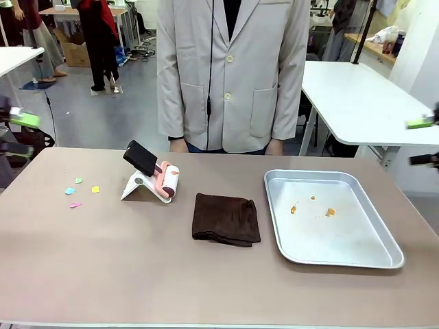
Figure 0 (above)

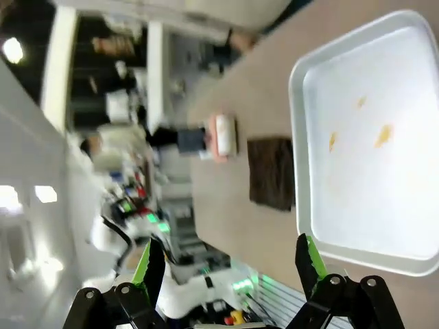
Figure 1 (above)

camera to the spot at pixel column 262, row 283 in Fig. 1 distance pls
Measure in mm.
869

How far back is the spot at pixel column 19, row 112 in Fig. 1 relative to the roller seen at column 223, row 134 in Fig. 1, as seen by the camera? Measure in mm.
1830

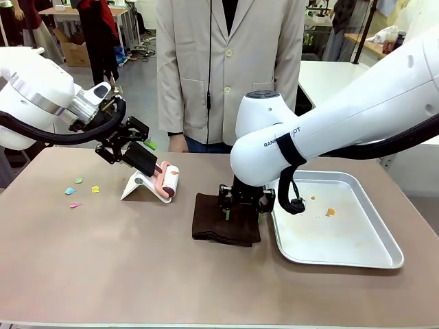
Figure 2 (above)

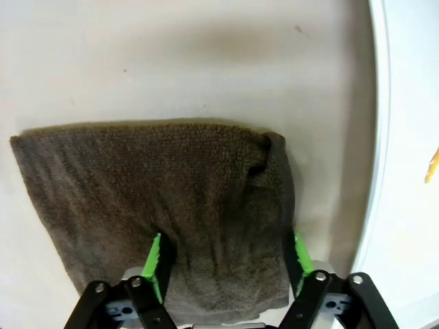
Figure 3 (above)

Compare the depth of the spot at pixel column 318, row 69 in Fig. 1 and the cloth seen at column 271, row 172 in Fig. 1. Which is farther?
cloth seen at column 271, row 172 in Fig. 1

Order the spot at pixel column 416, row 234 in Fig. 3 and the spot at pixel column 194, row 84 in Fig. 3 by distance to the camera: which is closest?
spot at pixel column 194, row 84 in Fig. 3

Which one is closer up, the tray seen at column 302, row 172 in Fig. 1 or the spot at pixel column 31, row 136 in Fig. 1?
tray seen at column 302, row 172 in Fig. 1

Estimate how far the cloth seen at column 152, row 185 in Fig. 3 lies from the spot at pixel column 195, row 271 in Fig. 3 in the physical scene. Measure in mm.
60

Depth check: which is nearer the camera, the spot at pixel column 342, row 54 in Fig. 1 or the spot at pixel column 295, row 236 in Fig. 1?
spot at pixel column 342, row 54 in Fig. 1

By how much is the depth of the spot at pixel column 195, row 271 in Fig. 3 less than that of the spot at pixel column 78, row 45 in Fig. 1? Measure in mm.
4236

